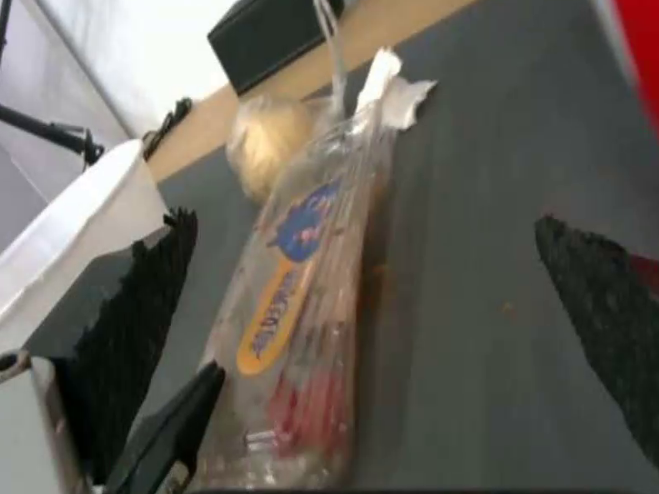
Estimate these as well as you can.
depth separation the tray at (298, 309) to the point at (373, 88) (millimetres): 131
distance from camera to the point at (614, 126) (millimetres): 220
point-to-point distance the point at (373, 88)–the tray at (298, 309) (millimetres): 188
